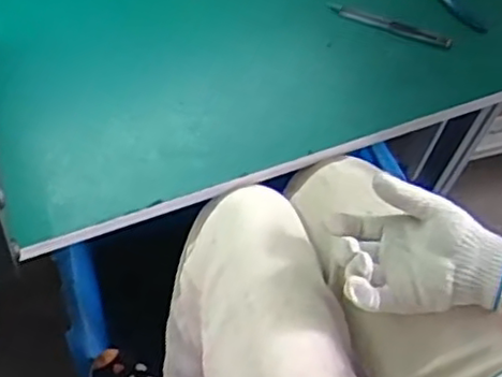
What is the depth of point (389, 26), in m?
0.778
